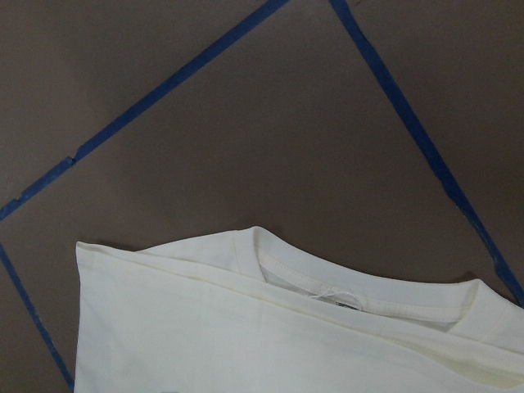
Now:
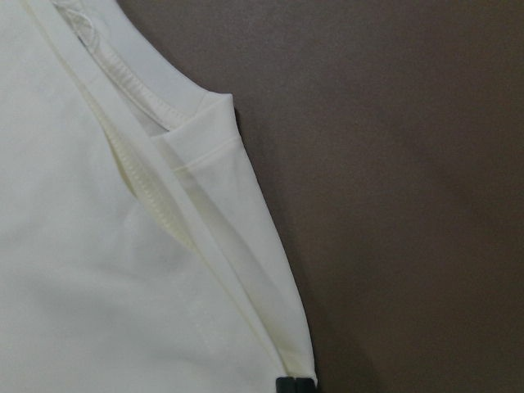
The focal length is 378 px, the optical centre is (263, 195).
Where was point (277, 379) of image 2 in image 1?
out of view
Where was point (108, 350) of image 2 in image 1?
[172, 373]
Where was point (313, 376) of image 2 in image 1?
out of view
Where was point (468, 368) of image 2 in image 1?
out of view
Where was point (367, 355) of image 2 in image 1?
out of view
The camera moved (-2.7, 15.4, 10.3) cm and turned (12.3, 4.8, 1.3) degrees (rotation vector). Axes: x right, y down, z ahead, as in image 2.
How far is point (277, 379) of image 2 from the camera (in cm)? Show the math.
Same point in image 1: out of view, so can't triangulate
Estimated depth: about 15.5 cm
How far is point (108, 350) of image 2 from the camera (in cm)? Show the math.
Same point in image 1: (172, 373)
Lens distortion: small
Corrected for the turn = (172, 373) rotated by (-12.3, -4.8, -1.3) degrees = (128, 495)
Shift in y = 495 - 350 = 145 px
Pixels from centre = 495 - 195 = 300 px
Depth = (focal length * move down - pixels from centre * move ahead) / shift = (378 * 15.4 - 300 * 10.3) / 145 = (5821.2 - 3090) / 145 = 2731.2 / 145 = 18.8 cm
